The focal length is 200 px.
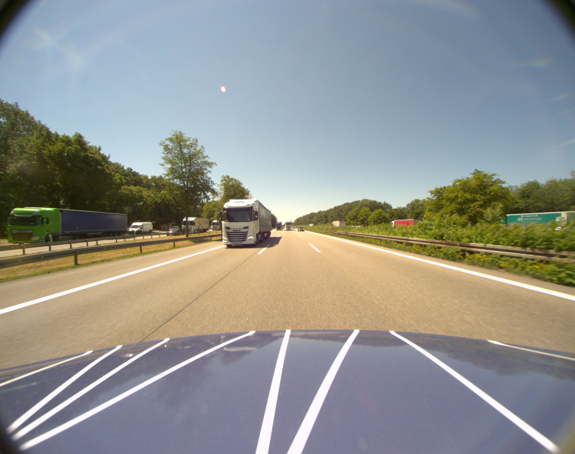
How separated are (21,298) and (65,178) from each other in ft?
119

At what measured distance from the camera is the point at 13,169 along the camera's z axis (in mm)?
26399

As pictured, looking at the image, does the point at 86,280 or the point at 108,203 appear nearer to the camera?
the point at 86,280

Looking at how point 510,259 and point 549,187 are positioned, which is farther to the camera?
point 549,187

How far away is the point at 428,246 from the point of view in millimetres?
9969

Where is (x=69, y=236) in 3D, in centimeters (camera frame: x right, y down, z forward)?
(-2626, 84, 2415)

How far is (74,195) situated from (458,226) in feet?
151

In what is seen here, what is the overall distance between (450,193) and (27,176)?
211 ft

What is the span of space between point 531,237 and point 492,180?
40.9m

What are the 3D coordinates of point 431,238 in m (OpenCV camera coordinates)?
(7.20, 0.48, 10.15)

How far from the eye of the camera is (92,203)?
3364cm

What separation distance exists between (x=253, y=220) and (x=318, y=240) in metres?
8.67

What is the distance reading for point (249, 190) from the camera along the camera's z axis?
1810 inches

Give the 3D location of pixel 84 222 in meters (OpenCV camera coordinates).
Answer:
(-26.62, -0.87, 26.32)

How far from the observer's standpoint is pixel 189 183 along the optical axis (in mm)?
26714

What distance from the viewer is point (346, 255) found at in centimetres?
1064

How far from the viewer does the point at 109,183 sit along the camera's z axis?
36.1m

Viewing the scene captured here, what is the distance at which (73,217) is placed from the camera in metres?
24.6

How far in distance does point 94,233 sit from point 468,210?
56.2 metres

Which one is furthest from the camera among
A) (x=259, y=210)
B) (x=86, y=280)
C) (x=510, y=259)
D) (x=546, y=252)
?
(x=259, y=210)

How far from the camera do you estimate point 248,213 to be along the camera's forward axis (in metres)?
16.8

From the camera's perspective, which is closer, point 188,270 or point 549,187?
point 188,270

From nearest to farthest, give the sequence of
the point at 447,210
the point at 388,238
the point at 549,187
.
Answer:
1. the point at 388,238
2. the point at 447,210
3. the point at 549,187
